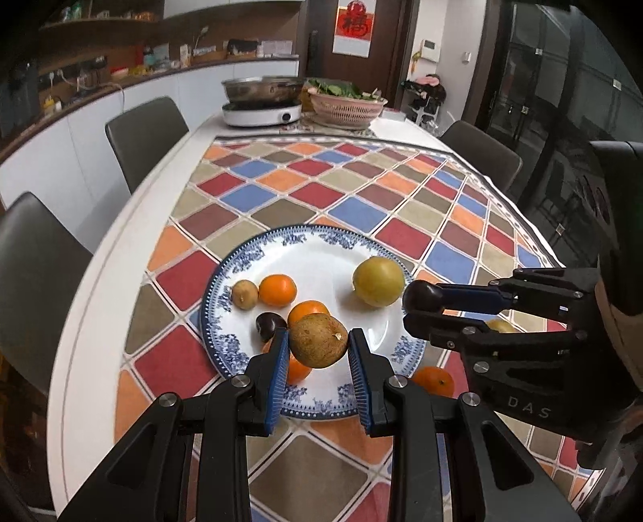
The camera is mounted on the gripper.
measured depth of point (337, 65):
1.602 m.
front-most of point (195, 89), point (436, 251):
Point (436, 251).
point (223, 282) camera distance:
0.233 m.
